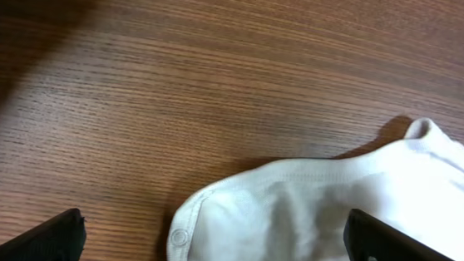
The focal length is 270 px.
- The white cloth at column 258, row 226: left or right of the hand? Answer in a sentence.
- For the white cloth, it's right.
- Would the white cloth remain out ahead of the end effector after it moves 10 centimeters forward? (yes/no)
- no
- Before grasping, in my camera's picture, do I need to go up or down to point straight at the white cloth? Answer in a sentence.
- Move the hand down.
